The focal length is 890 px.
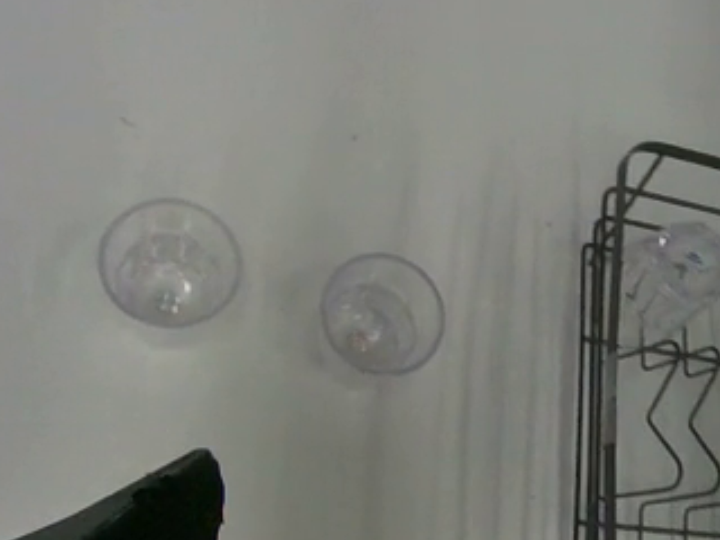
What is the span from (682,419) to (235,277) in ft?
0.939

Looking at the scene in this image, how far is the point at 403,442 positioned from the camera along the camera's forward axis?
490 mm

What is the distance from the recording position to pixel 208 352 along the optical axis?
1.595 ft

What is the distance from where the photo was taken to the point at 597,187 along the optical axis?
22.81 inches

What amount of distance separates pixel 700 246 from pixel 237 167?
0.266 metres

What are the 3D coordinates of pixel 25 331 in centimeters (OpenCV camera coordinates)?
(-16.7, 3.3, 47.0)

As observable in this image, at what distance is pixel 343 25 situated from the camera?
1.895ft

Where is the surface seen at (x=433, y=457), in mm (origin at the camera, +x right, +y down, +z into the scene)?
(41, 106, 490)

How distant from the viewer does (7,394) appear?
0.458 meters

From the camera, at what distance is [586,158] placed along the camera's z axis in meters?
0.585

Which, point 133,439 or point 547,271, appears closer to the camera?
point 133,439

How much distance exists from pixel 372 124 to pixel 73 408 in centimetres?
24.0

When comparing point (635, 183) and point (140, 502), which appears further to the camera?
point (635, 183)

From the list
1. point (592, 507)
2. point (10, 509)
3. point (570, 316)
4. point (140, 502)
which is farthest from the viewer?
point (570, 316)

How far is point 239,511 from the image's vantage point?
45.9 centimetres

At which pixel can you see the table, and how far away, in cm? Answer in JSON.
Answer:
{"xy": [23, 37], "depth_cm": 52.8}

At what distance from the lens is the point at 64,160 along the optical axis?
507 mm

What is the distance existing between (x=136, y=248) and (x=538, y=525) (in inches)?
10.66
